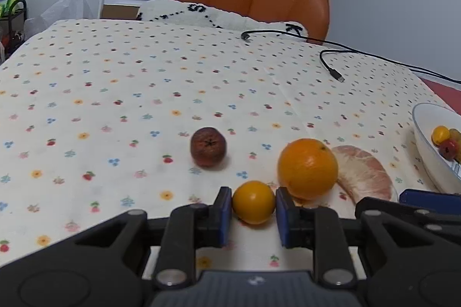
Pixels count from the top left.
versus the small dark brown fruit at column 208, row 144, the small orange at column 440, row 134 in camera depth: farther
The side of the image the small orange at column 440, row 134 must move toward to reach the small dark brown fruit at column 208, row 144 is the left.
